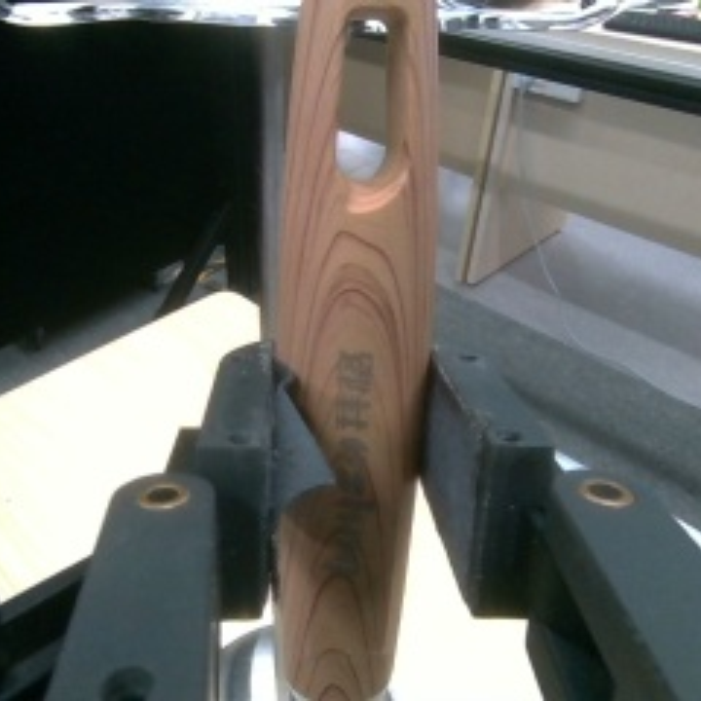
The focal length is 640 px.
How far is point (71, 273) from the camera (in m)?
1.462
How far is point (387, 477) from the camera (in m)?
0.098
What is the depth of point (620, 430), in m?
1.358
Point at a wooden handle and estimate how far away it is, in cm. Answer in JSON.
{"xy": [357, 240], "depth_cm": 8.8}
